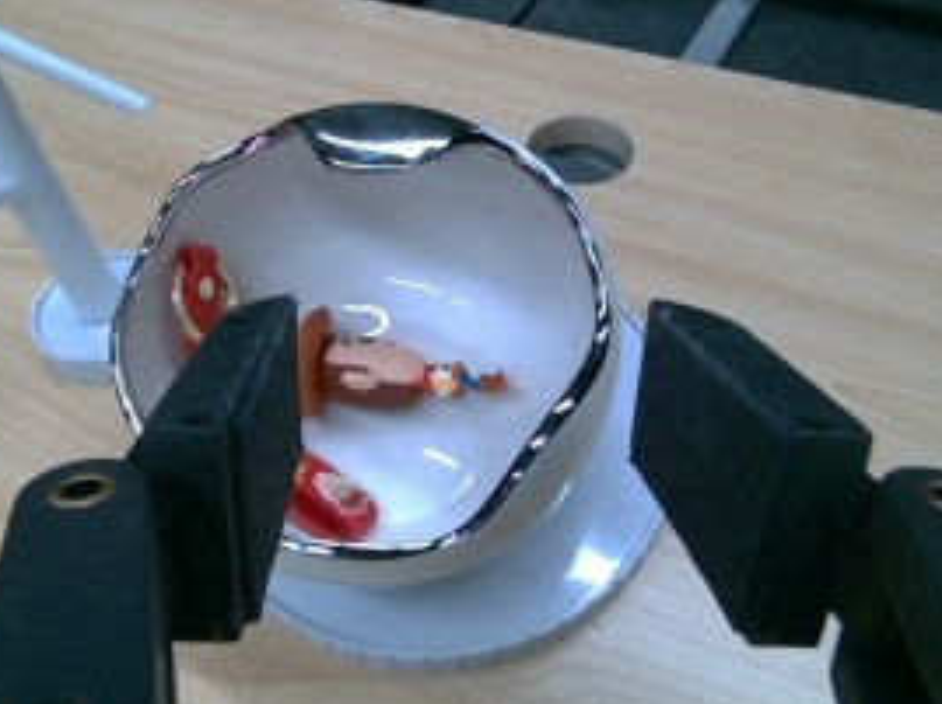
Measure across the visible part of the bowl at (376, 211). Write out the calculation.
Physical size: about 13.1 cm
Edges: (202, 166), (555, 502)
Size in the image = sqrt((555 - 202)^2 + (502 - 166)^2) = 487 px
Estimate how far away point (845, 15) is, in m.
1.472
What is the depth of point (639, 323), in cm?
29.4
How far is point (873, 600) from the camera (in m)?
0.068
